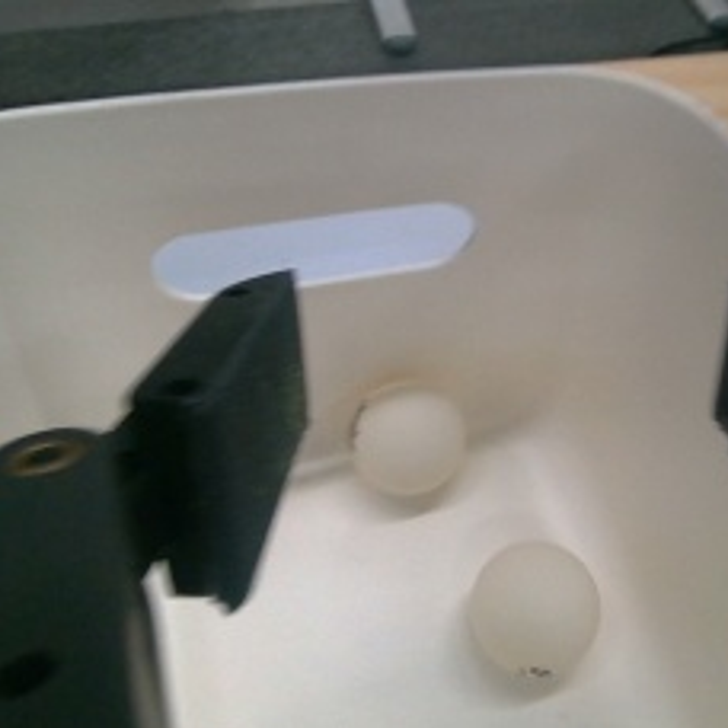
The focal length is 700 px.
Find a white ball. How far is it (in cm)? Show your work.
Location: (531, 598)
Endpoints: (534, 544), (534, 675)
Span in the image = 675 − 544 = 131 px
Actual span ≈ 4.0 cm
Distance = focal length × actual span ÷ span in the image = 700 × 4.0 ÷ 131 = 21.4 cm
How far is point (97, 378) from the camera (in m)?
0.187
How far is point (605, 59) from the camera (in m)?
1.556
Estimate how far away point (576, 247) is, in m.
0.197
